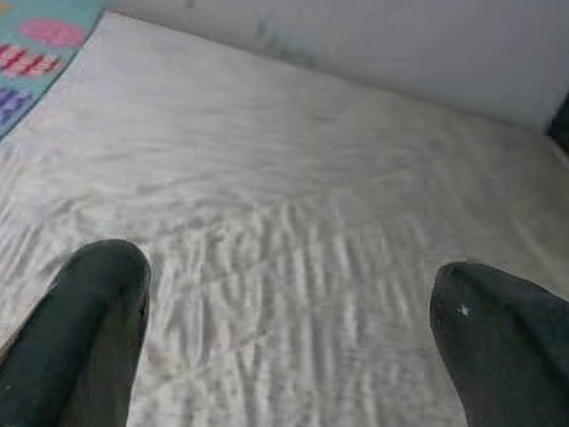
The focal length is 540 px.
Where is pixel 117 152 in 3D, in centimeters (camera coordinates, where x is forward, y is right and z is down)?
(80.6, -25.2, -9.2)

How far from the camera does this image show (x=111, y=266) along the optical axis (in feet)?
0.28

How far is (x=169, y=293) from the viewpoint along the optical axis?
599mm

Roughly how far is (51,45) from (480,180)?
898mm

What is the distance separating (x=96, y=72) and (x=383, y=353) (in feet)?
2.42

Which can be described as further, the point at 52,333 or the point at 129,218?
the point at 129,218

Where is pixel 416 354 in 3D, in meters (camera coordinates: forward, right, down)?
(0.642, 0.158, 0.169)

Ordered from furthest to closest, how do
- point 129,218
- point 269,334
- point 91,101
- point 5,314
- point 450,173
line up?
point 450,173
point 91,101
point 129,218
point 269,334
point 5,314

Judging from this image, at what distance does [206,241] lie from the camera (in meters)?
0.69

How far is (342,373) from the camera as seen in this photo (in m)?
0.58

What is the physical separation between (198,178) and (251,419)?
0.41m

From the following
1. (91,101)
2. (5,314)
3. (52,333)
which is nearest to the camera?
(52,333)

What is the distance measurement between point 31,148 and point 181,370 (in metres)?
0.42

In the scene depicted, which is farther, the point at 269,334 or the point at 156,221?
the point at 156,221

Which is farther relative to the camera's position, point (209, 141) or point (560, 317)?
point (209, 141)

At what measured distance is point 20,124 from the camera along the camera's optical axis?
79.0 centimetres

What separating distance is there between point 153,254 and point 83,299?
1.927 feet

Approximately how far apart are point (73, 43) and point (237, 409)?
859mm

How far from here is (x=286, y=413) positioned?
513 mm

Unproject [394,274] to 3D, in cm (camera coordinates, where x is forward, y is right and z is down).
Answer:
(76.3, 15.4, 8.7)

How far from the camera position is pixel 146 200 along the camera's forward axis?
72.8cm

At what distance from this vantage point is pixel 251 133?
0.99 meters

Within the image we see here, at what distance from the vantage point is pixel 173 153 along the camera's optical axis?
0.85m
